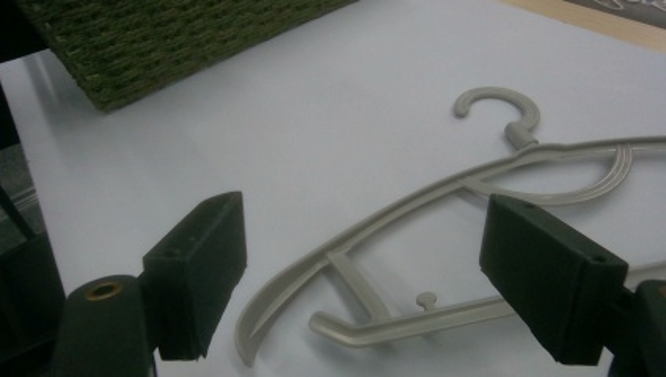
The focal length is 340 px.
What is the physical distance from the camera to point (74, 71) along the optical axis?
29.1cm

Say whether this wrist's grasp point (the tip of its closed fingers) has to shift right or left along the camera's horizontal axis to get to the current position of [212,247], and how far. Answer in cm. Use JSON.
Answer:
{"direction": "left", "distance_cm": 3.5}

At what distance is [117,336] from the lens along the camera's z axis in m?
0.05

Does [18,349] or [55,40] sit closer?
[18,349]

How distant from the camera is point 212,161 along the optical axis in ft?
0.90

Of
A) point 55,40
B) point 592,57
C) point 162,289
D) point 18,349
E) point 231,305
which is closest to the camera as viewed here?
point 162,289

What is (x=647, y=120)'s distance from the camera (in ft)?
0.86

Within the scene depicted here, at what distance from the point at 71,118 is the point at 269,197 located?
0.23 meters

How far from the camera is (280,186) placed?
25.2 cm

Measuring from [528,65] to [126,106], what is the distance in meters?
0.39

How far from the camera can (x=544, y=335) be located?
74mm

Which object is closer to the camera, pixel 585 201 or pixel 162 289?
pixel 162 289

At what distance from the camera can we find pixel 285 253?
0.22m

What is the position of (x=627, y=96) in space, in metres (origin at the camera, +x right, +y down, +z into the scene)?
(0.243, -0.075, 0.279)

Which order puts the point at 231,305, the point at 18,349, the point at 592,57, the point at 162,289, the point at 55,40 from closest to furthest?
the point at 162,289, the point at 231,305, the point at 18,349, the point at 55,40, the point at 592,57

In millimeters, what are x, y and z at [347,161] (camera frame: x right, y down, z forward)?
(12, -21, 261)

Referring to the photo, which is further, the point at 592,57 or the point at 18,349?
the point at 592,57

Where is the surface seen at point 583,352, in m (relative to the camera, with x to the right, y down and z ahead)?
(0.051, 0.034, 0.069)

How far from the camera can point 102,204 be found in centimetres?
25.5

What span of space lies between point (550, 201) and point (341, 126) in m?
0.16

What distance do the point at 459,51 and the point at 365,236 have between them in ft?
0.78

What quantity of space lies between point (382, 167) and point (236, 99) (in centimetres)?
15.9

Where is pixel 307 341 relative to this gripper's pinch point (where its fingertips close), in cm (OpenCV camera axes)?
(-2.3, 7.6, 7.1)

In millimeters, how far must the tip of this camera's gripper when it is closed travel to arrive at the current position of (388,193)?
131

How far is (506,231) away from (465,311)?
10.3 centimetres

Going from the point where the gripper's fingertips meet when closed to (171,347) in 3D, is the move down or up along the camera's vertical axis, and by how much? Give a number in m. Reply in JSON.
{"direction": "down", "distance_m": 0.026}

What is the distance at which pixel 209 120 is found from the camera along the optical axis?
30.5cm
